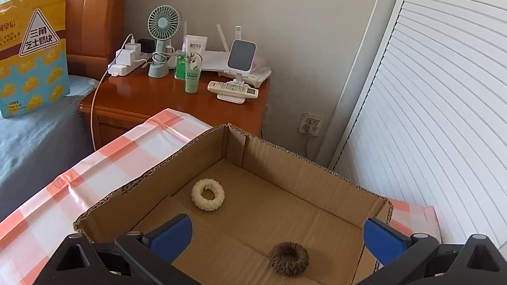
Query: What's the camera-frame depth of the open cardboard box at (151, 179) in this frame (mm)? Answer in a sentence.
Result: From where the picture was taken, the open cardboard box at (151, 179) is about 271 mm away.
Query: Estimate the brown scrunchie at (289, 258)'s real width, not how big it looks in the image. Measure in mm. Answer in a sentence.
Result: The true width of the brown scrunchie at (289, 258) is 44 mm.
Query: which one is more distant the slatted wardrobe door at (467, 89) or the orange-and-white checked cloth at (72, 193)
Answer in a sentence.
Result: Of the slatted wardrobe door at (467, 89) and the orange-and-white checked cloth at (72, 193), the one farther from the camera is the slatted wardrobe door.
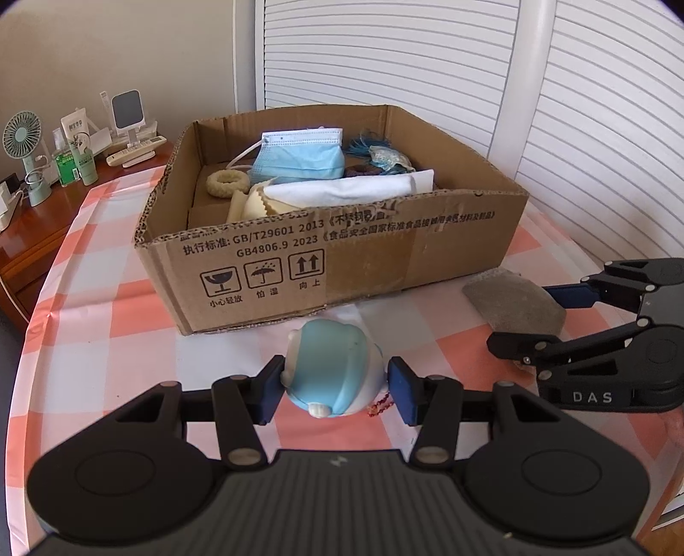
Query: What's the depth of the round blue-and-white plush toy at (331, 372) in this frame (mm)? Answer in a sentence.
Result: From where the picture was taken, the round blue-and-white plush toy at (331, 372) is about 126 mm away.
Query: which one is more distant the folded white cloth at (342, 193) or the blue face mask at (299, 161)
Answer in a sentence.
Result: Of the folded white cloth at (342, 193) and the blue face mask at (299, 161), the one farther from the camera is the blue face mask.
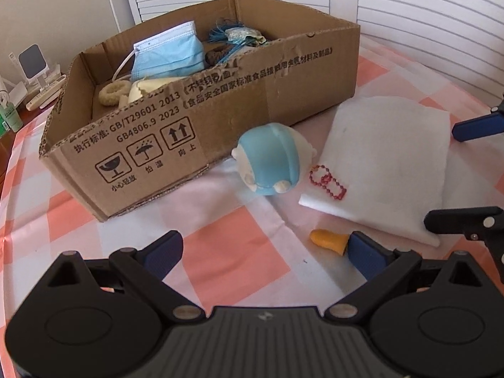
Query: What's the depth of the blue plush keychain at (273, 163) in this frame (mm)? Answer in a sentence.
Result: From where the picture was taken, the blue plush keychain at (273, 163) is about 154 mm away.
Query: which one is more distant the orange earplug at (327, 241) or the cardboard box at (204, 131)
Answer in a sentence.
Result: Of the orange earplug at (327, 241) and the cardboard box at (204, 131), the one farther from the camera is the cardboard box.
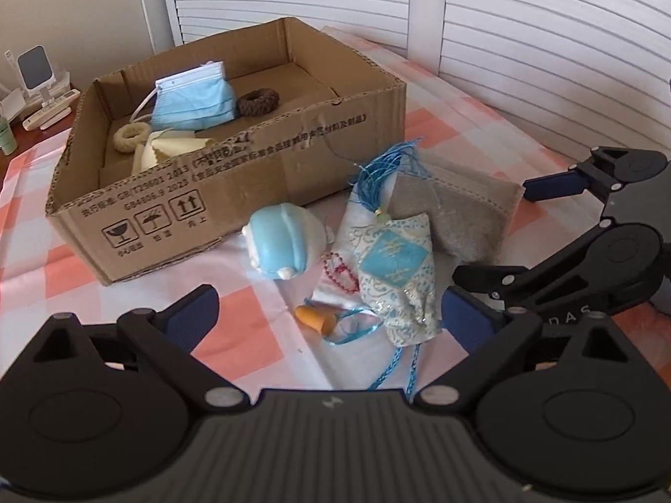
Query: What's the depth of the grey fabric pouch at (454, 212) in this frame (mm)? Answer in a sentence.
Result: From where the picture was taken, the grey fabric pouch at (454, 212) is about 217 mm away.
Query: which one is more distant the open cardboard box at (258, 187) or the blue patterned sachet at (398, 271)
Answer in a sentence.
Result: Of the open cardboard box at (258, 187) and the blue patterned sachet at (398, 271), the one farther from the camera is the open cardboard box.
